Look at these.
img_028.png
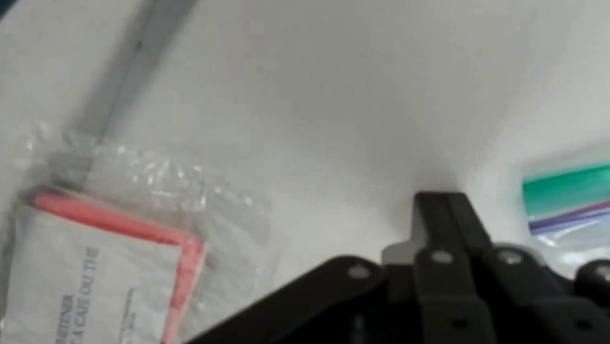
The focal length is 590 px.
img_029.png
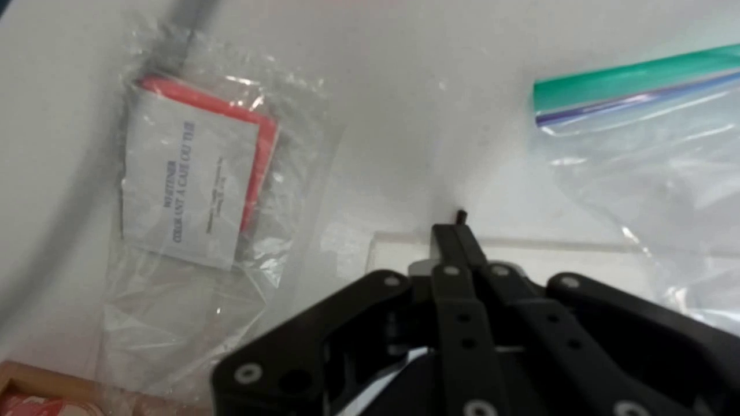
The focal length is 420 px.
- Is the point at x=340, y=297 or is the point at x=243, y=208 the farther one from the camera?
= point at x=243, y=208
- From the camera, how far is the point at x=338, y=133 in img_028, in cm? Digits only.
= 15.8
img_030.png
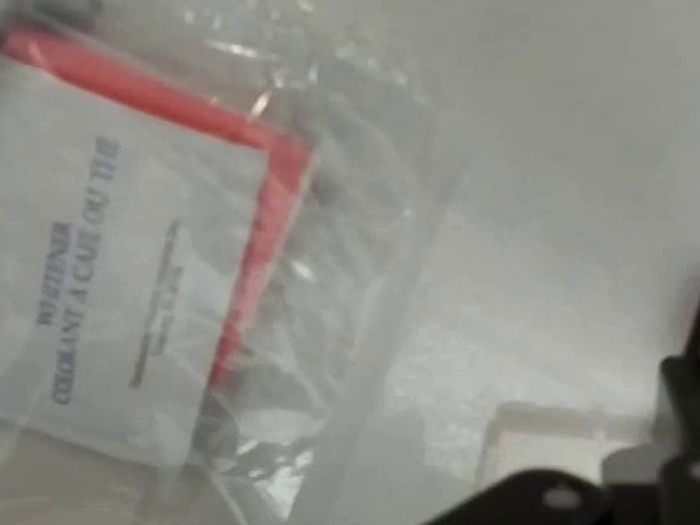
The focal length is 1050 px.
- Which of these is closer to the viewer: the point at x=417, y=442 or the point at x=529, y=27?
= point at x=529, y=27
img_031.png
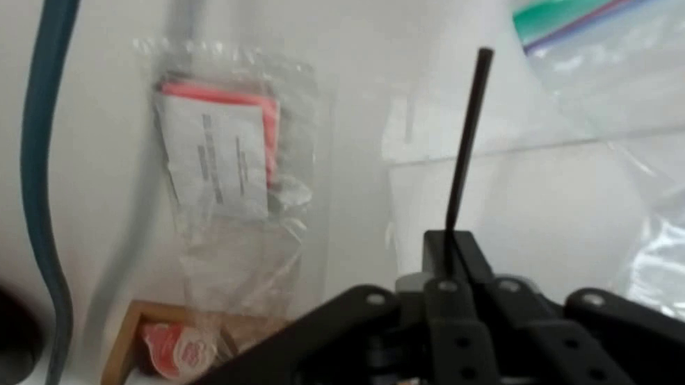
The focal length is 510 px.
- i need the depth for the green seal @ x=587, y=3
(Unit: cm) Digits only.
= 17.3
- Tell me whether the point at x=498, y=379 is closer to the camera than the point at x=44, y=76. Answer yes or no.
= yes
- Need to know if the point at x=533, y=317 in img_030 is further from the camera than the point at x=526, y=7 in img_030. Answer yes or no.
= yes
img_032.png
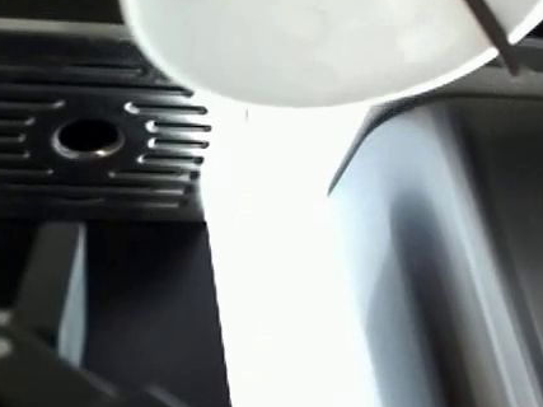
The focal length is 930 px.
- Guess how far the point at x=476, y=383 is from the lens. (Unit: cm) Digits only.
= 36.6
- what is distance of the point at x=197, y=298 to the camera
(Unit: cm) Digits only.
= 38.4
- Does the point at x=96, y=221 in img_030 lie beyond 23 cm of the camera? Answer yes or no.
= no
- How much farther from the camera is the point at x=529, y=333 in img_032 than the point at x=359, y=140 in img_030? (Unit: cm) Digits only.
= 21.5
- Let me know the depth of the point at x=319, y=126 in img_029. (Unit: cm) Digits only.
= 15.0
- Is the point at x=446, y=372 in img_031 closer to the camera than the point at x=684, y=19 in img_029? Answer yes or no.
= yes
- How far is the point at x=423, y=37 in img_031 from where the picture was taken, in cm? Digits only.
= 18.5
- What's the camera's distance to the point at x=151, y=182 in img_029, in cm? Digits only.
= 15.0
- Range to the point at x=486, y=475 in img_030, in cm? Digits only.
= 19.2
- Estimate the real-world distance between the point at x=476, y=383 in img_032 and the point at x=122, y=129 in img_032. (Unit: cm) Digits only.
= 16.4
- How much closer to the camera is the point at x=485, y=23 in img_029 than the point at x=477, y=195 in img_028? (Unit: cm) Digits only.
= 2.8
